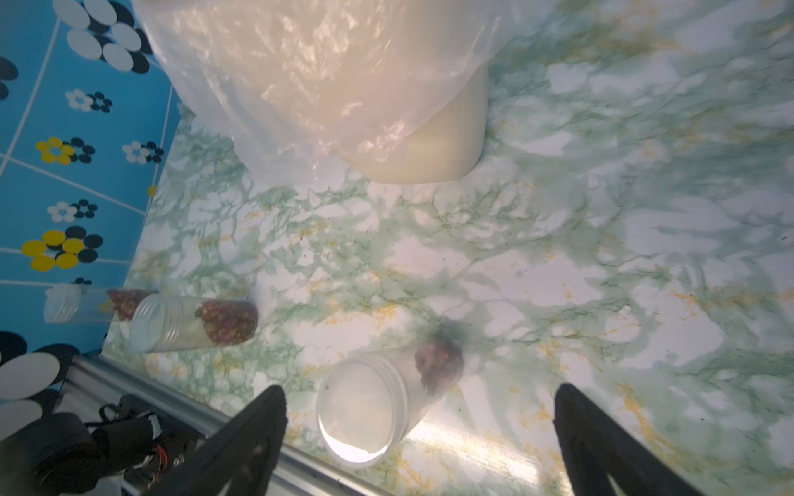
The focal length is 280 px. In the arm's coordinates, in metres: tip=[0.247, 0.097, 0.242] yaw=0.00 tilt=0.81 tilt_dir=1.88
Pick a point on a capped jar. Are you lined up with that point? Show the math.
Capped jar: pixel (378, 399)
Where the gripper would land, going straight down: (479, 355)
Gap right in the image ≈ -0.042 m
Gap up in the image ≈ -0.014 m
Image right, in the arm's axes = (cos(yaw), sin(yaw)) = (cos(0.00), sin(0.00)) = (1.000, 0.000)
Image up, in the arm's axes = (-sin(yaw), cos(yaw)) = (0.000, 1.000)
Move = gap right × image right + gap up × image up = -0.042 × (1.000, 0.000) + (-0.014) × (0.000, 1.000) = (-0.042, -0.014) m
Goal = tip + move = (0.247, 0.097) + (-0.042, -0.014) = (0.205, 0.083) m
Distance to move = √((-0.042)² + (-0.014)²) = 0.044 m
Lined up (within 0.02 m)? 0.044 ≥ 0.02, so no
